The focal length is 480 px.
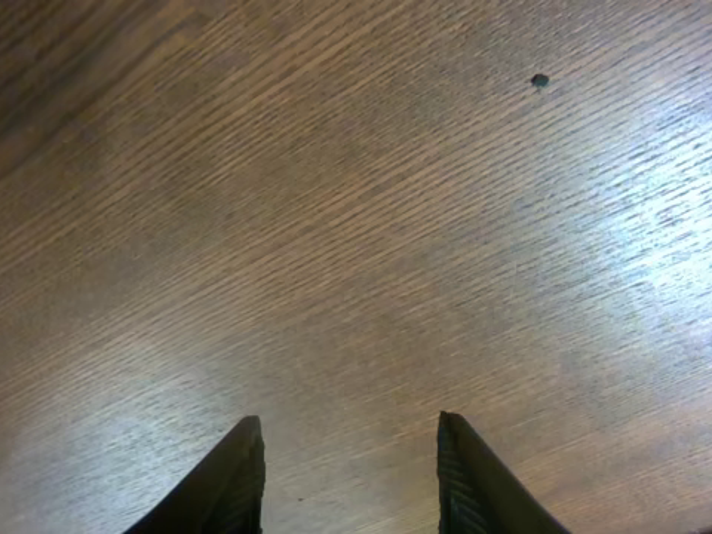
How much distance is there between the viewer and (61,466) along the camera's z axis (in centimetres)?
23.0

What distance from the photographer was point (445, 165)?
16.1 cm

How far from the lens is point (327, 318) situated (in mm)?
189

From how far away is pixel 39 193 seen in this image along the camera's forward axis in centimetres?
16.7

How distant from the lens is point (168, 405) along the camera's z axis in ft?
0.691

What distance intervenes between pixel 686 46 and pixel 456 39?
6.8 centimetres

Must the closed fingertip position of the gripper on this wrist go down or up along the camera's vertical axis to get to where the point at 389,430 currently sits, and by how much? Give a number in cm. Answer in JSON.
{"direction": "down", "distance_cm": 3.8}

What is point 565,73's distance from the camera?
14.8 centimetres

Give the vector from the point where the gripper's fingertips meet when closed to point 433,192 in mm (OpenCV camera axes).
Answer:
(30, -60, 71)

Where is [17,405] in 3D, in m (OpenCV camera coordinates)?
(-0.155, 0.063, 0.213)

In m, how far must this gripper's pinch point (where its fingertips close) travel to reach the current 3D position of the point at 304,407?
0.119

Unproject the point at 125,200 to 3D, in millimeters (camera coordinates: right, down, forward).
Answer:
(-82, -24, 168)

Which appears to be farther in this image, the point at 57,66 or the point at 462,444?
the point at 57,66

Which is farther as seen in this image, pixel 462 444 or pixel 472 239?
pixel 472 239

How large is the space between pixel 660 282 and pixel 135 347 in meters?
0.207

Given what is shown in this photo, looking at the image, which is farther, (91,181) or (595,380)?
(595,380)

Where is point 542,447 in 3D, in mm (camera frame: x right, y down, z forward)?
(83, 81, 218)

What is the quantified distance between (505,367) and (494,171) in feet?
0.270

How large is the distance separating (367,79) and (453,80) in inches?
1.05

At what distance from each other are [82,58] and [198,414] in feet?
0.485

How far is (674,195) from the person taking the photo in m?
0.165

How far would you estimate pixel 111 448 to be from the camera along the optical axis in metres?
0.224

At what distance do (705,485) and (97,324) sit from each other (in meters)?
0.281

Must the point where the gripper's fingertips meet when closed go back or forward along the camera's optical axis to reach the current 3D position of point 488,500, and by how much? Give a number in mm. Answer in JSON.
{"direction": "back", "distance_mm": 32}

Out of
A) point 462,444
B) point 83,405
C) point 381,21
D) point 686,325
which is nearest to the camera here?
point 462,444

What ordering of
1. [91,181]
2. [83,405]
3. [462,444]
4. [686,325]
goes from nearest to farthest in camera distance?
[462,444], [91,181], [686,325], [83,405]

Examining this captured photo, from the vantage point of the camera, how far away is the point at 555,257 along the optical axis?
17.6cm
